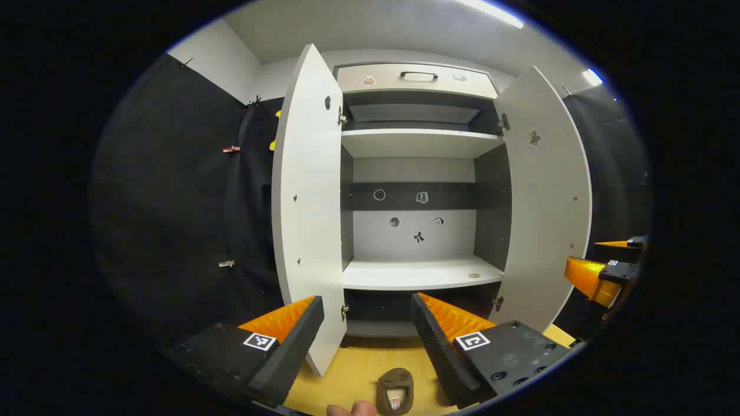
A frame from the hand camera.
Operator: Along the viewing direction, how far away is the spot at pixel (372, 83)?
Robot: 47.5 centimeters.
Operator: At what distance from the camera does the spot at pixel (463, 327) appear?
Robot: 8.0 centimeters.
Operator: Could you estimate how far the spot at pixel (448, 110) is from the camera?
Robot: 58.1 centimeters.
